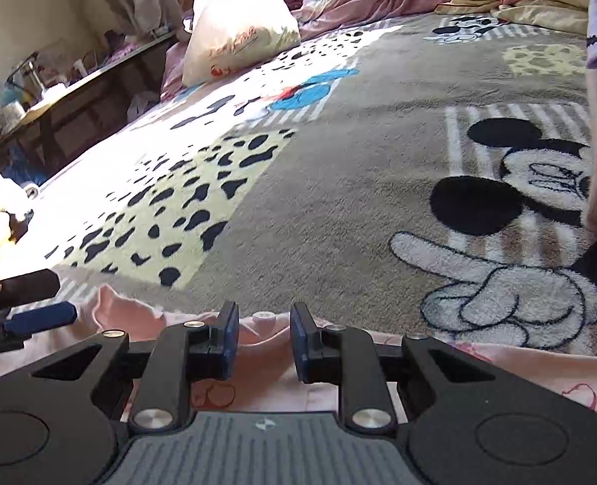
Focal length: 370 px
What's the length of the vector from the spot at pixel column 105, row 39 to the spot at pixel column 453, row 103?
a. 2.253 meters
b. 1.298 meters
a
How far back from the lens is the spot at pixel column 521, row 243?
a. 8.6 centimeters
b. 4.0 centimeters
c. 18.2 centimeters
c
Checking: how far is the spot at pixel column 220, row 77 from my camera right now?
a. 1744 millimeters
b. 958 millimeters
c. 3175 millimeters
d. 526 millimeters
b
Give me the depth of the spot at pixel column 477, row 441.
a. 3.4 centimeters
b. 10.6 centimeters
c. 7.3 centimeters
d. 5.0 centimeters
d
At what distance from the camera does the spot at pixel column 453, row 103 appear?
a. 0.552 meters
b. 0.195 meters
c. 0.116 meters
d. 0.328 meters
d
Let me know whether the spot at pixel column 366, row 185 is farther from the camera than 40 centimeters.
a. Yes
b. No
b
